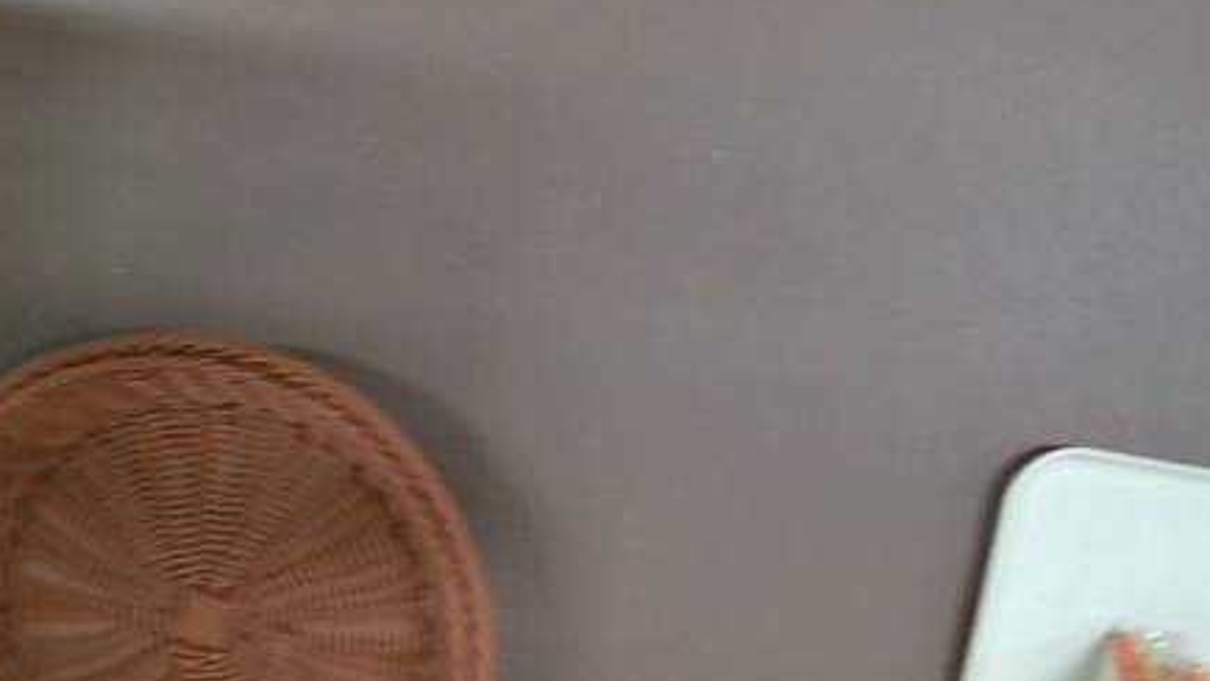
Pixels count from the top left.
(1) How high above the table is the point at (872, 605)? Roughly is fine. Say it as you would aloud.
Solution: zero centimetres
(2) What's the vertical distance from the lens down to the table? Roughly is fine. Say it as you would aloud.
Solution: fifty-three centimetres
